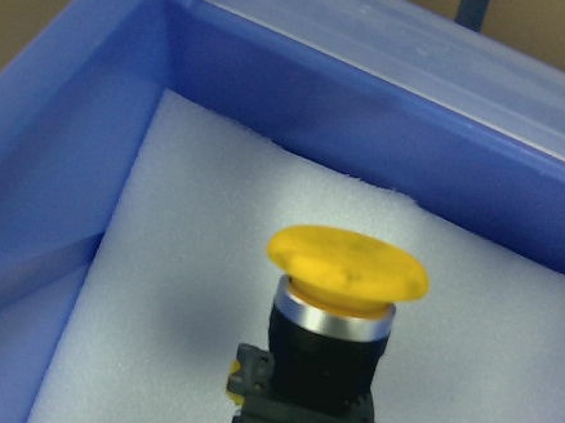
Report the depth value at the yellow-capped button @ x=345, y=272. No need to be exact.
Approximately 14 cm.
